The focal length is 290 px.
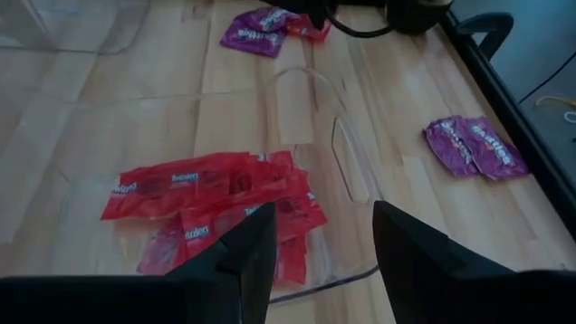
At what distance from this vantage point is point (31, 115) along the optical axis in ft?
1.044

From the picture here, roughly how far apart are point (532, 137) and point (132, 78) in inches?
19.30

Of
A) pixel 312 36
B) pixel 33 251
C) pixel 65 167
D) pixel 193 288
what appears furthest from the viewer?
pixel 312 36

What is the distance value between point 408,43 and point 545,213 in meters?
0.300

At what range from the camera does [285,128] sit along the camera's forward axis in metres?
0.342

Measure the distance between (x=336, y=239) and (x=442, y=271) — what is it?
0.216 m

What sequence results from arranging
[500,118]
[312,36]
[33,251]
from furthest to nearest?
[312,36] → [500,118] → [33,251]

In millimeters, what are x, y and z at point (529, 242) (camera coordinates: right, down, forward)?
(239, 79, 289)

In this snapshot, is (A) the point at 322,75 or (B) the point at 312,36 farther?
(B) the point at 312,36

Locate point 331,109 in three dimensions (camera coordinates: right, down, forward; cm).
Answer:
(5.4, -6.4, 36.6)

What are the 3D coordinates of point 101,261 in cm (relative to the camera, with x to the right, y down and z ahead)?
(-15.3, 8.2, 24.2)

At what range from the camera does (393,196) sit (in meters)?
0.304

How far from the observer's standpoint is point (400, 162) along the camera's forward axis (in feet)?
1.081

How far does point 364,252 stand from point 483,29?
1.441ft

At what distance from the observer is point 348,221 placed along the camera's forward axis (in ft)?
0.928

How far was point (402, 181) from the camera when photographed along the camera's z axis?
31.5cm

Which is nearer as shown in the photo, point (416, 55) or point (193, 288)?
point (193, 288)

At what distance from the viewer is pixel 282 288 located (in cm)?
24.3

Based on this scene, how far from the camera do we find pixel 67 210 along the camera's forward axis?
0.263 meters

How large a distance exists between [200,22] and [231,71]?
122 mm

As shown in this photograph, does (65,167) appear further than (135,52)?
No

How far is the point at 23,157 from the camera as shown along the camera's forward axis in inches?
11.39

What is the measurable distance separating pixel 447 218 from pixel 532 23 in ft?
9.983
